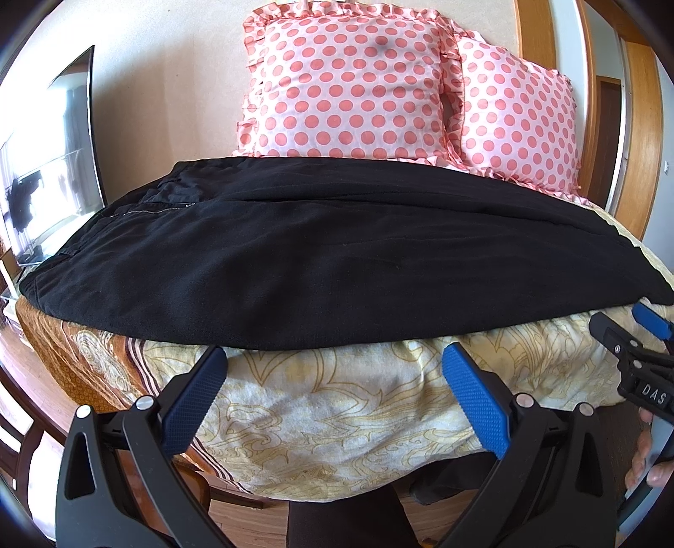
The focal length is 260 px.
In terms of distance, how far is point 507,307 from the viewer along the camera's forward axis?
12.9cm

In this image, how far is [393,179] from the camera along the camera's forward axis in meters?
0.283

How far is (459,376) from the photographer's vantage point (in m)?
0.092

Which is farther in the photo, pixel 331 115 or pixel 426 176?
pixel 331 115

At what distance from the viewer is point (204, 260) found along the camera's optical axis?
0.527 ft

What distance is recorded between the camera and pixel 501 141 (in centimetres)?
43.7

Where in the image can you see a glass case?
(46, 168)

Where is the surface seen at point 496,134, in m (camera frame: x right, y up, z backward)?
(0.361, 0.319, -0.437)

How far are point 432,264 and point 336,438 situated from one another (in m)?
0.127

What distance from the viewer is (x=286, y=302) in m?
0.134

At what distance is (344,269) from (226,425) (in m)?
0.117

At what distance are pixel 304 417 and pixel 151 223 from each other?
0.867 ft

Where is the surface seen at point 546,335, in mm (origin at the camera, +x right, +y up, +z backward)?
(128, -36, -115)

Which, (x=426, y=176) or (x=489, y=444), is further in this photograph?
(x=426, y=176)

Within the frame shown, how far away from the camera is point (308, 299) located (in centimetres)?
13.8

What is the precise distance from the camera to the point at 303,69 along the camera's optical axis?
413 millimetres

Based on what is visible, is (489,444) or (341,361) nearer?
(489,444)

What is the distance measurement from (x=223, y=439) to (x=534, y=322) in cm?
19.6
